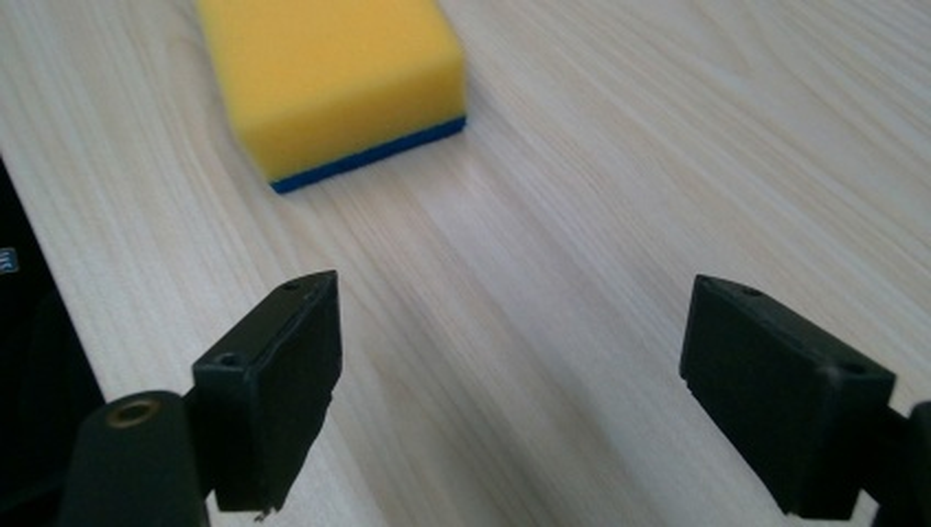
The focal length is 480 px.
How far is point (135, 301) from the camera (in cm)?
14.5
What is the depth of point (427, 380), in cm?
13.6
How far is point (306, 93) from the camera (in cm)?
13.2
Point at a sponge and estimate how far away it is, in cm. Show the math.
Location: (330, 75)
Edges: (224, 102), (453, 33)
Size in pixels = √((453 − 224)² + (102 − 33)²) = 239 px
Physical size ≈ 6.8 cm
Depth = focal length × physical size ÷ size in pixels = 480 × 6.8 ÷ 239 = 13.7 cm
